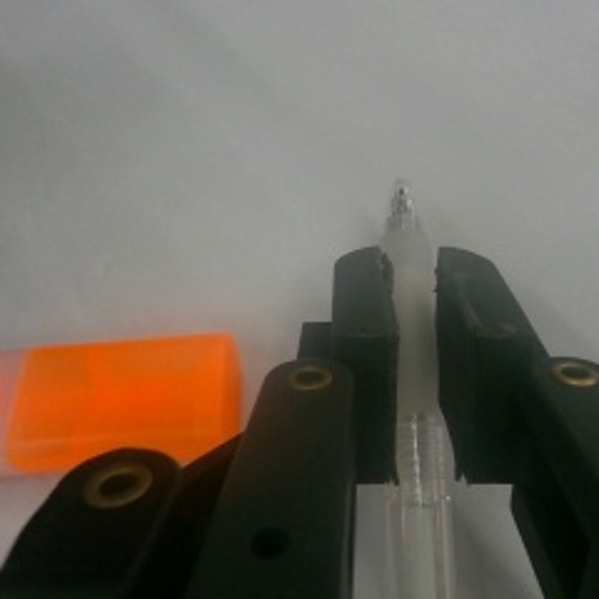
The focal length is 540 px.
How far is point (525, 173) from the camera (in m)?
0.146
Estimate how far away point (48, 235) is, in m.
0.140
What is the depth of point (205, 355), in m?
0.105
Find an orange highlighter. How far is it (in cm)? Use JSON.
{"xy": [6, 413], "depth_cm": 10.0}
